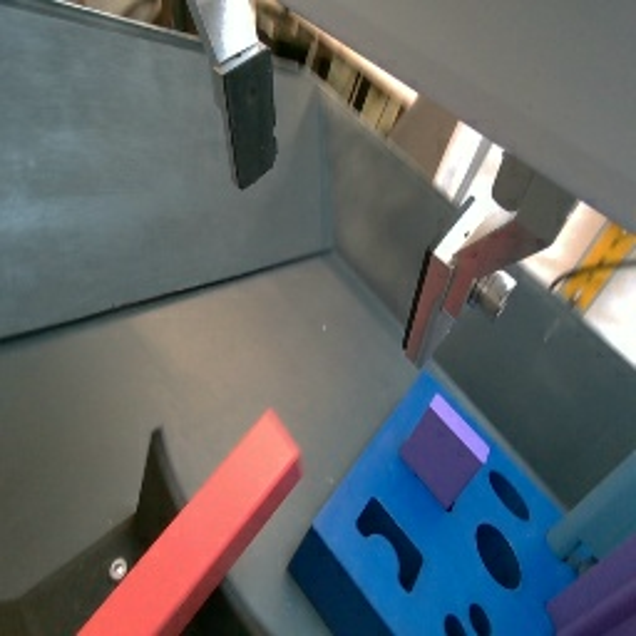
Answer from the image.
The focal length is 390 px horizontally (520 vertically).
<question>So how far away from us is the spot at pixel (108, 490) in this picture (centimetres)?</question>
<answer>27.4 centimetres</answer>
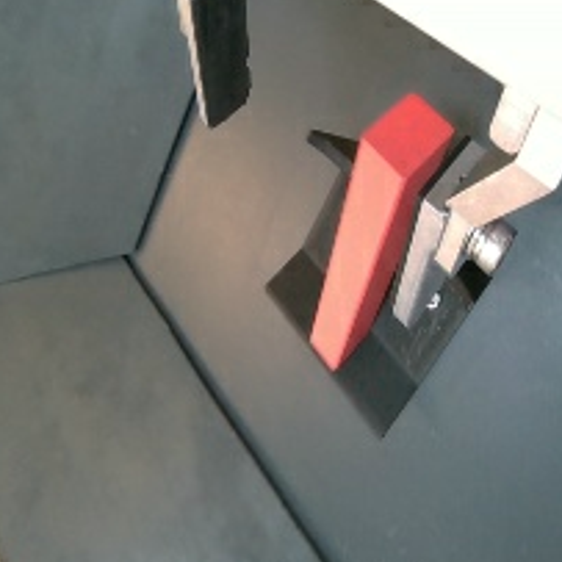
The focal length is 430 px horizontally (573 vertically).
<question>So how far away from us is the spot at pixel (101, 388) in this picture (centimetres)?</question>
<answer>42.3 centimetres</answer>
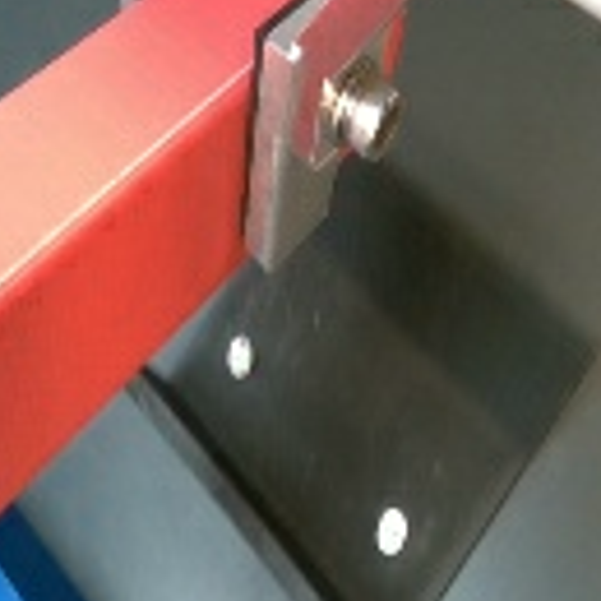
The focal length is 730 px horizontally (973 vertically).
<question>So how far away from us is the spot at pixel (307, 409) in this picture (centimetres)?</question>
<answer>28.4 centimetres</answer>
